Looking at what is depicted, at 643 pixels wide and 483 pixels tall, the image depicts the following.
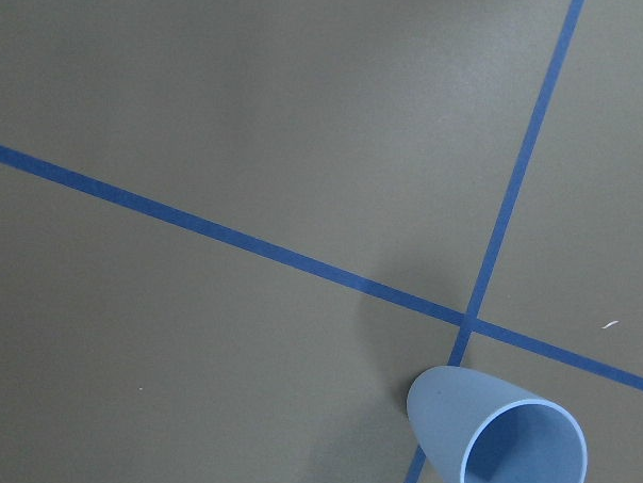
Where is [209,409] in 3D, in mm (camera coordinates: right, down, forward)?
(-76, 114, 335)

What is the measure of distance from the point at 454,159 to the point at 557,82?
0.343 feet

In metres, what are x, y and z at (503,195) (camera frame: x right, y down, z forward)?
(0.137, -0.034, 0.373)

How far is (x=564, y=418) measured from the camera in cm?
27.5

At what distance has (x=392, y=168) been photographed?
354mm

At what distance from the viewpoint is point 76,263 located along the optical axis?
0.314 metres

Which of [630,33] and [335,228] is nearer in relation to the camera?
[335,228]

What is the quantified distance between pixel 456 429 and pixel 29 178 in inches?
11.62

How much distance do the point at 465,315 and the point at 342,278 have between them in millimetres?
100

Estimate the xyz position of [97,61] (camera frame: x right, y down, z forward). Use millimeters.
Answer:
(-140, -113, 312)

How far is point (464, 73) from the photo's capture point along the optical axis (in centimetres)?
36.2

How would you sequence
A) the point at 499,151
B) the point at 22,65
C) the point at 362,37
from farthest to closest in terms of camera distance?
the point at 499,151
the point at 362,37
the point at 22,65

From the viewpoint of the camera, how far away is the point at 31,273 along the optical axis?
1.013 ft

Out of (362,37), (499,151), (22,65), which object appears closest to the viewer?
(22,65)

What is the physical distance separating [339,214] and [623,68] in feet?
0.849

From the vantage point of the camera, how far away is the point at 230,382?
337 mm

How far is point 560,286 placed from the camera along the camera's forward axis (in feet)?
1.269

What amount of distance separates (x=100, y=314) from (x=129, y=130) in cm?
11.9

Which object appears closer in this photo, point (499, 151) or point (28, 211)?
point (28, 211)

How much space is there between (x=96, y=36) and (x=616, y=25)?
0.383 meters

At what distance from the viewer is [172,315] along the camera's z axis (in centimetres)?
32.8

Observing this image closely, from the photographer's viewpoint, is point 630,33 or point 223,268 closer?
point 223,268

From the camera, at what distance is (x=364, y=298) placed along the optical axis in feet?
1.162
